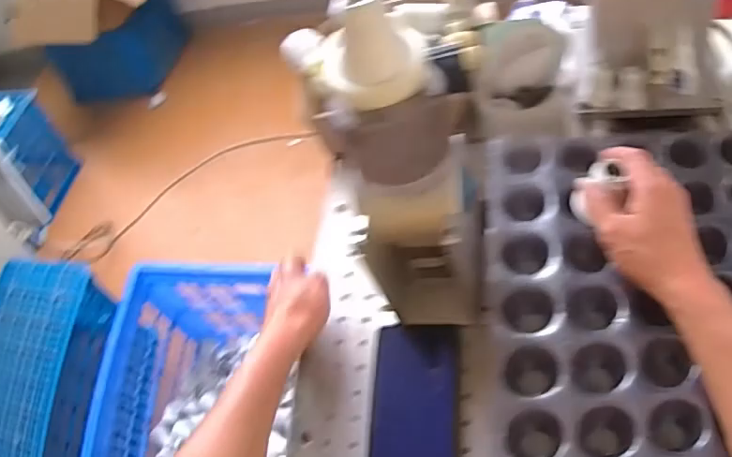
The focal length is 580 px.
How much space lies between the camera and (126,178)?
2173 mm

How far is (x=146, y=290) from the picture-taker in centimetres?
121.8

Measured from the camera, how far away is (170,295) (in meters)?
1.264

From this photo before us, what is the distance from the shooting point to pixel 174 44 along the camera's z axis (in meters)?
2.181

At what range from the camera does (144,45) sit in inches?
86.70

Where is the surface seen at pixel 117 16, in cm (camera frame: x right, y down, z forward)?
(-105.4, -77.0, 205.2)

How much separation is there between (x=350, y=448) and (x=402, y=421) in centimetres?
5.6

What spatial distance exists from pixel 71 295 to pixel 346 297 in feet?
3.486

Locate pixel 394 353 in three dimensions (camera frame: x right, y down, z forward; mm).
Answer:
(22, 112, 511)

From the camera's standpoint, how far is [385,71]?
34.0 centimetres

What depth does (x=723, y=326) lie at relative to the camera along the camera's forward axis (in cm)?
33.9

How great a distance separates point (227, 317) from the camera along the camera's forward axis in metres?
1.319

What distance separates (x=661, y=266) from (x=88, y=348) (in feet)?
4.481

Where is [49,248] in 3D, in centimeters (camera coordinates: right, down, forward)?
(-109.4, 9.9, 174.2)

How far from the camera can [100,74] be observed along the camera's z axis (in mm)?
2278
